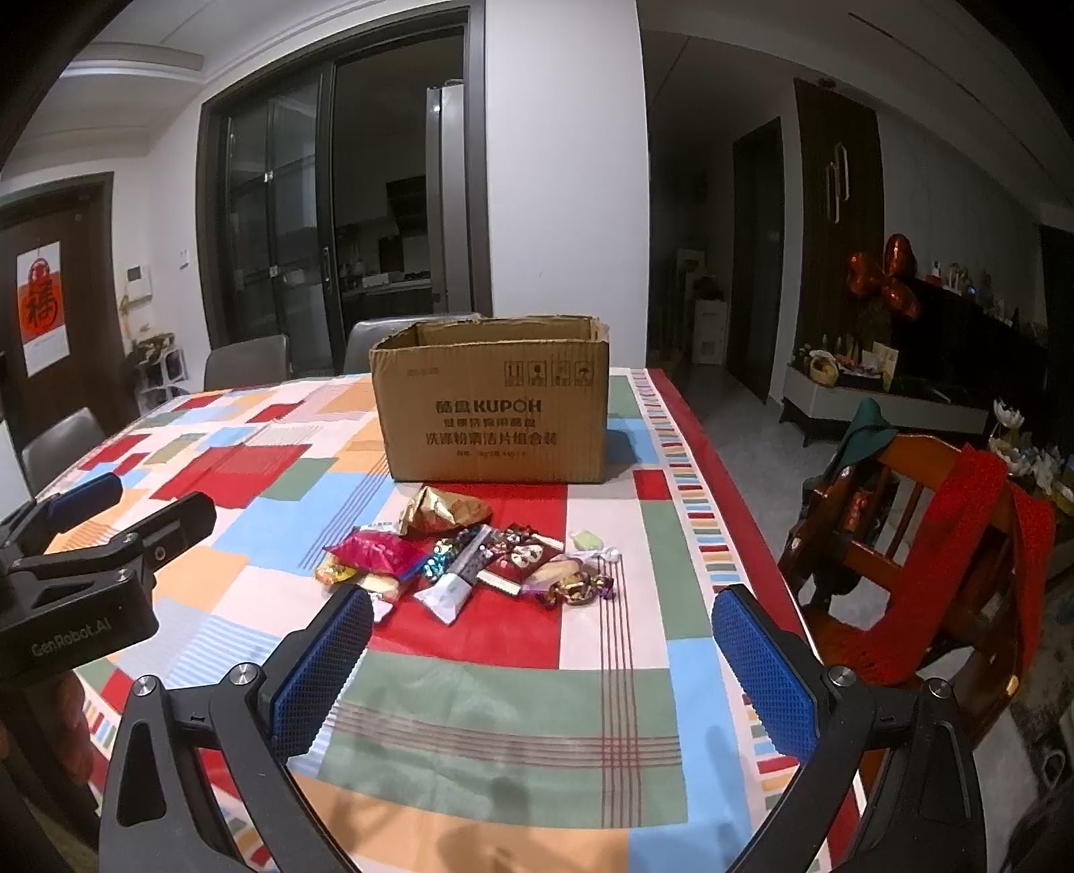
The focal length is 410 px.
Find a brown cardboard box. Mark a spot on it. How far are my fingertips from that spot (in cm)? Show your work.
Where the fingertips would meet: at (546, 576), depth ≈ 12.9 cm
Brown cardboard box: at (494, 398), depth ≈ 38.8 cm
Ahead = object depth − fingertip depth = 38.8 − 12.9 = 25.9 cm
Right of the fingertips ≈ -4.7 cm
Down from the fingertips ≈ -9.7 cm
Total distance = √(ahead² + right² + down²) = √(25.9² + (-4.7)² + (-9.7)²) = 28.1 cm
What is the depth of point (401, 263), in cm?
358.0
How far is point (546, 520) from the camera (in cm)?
38.4
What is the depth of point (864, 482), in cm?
45.0
